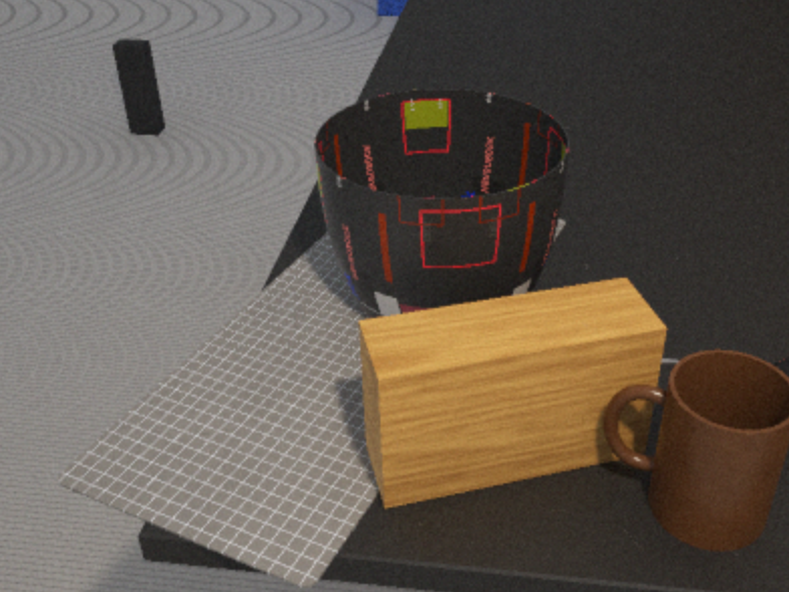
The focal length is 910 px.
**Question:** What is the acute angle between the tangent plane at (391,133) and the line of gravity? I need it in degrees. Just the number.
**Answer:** 3

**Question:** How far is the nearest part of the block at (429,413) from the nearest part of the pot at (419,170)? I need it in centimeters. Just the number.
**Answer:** 7.4

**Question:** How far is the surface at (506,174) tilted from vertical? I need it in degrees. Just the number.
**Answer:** 8

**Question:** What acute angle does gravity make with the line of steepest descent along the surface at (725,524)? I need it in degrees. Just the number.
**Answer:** 0

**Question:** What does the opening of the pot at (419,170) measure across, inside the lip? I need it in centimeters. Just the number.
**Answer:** 20.3

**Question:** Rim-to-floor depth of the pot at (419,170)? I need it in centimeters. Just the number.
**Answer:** 14.6

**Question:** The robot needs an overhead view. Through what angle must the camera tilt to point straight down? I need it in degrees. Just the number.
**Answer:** 55

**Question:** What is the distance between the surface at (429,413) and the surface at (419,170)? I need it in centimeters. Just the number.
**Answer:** 34.3

